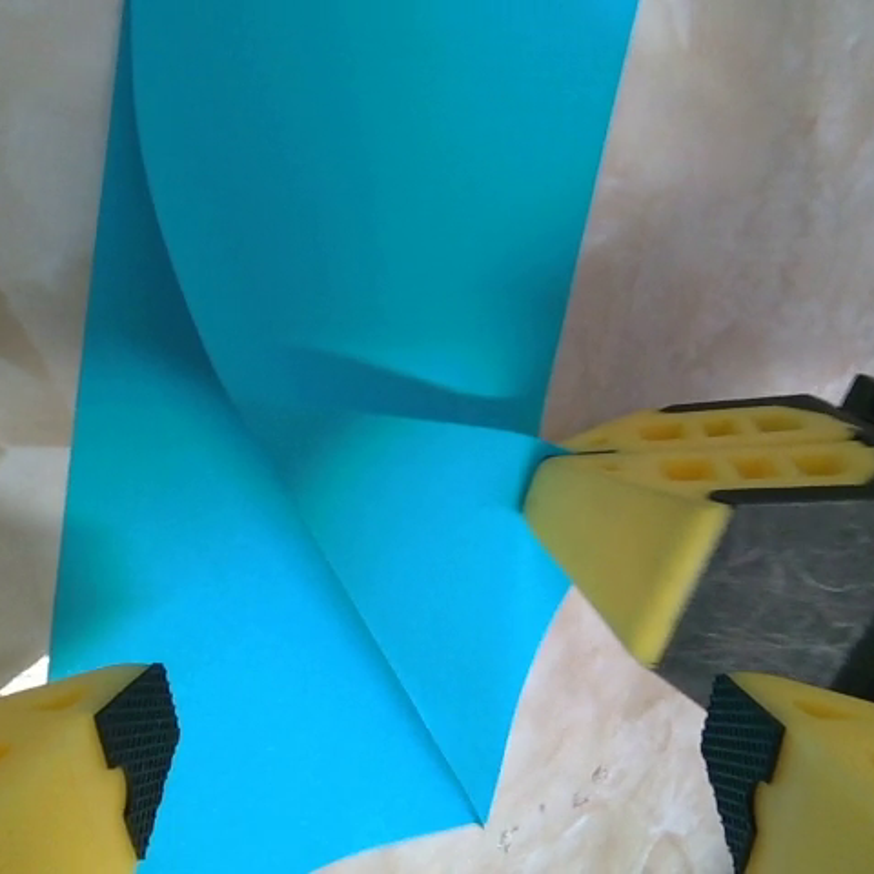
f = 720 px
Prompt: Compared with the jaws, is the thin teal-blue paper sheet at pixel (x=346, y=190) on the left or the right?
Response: left

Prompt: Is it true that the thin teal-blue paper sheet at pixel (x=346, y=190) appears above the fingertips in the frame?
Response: yes

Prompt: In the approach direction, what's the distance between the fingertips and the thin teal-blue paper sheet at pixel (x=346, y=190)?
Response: roughly 5.0 centimetres

